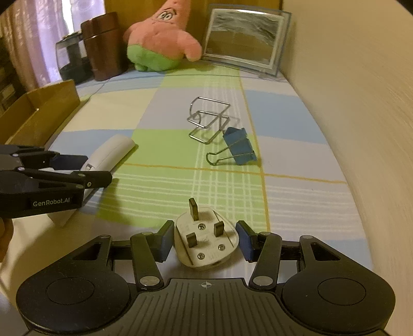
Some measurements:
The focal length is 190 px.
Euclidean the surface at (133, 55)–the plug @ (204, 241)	46.8 cm
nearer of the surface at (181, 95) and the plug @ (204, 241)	the plug @ (204, 241)
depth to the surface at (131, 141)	23.8 cm
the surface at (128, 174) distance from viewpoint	21.3 cm
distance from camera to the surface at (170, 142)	24.7 cm
